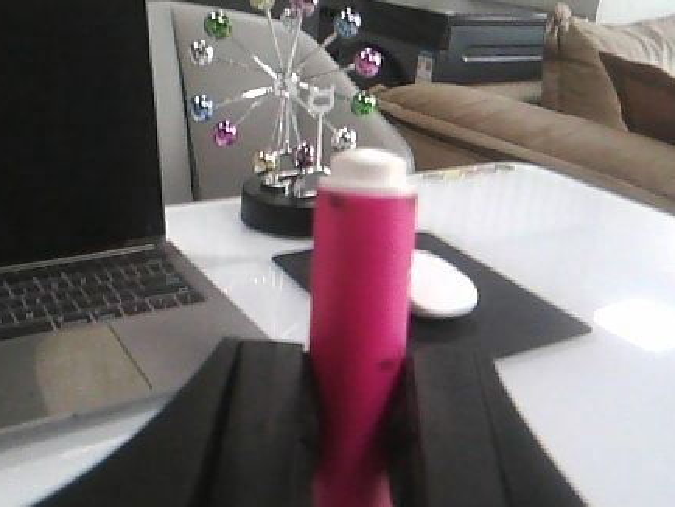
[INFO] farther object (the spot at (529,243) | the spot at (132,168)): The spot at (529,243)
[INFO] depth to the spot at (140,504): 7 cm
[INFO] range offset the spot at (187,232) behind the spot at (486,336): 15 cm
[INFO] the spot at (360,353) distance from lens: 11 cm
